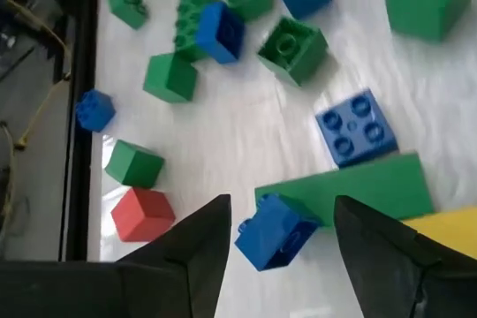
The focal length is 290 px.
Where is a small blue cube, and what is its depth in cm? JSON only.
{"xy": [273, 231], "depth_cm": 13.4}
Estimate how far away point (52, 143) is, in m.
2.30
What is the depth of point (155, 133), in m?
0.26
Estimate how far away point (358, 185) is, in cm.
14.6
